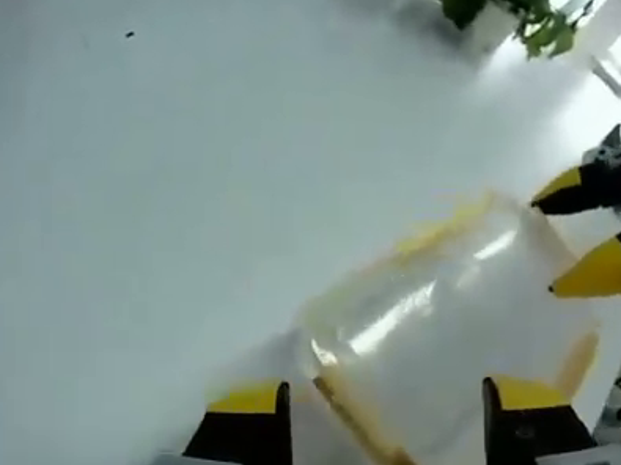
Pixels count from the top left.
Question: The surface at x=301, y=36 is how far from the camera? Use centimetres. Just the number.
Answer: 36.3

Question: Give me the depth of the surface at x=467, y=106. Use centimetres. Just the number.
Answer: 37.6

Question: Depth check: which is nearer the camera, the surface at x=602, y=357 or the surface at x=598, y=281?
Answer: surface at x=598, y=281

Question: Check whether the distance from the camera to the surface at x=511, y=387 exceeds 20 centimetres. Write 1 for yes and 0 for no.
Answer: 0

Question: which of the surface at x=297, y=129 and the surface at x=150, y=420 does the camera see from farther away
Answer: surface at x=297, y=129

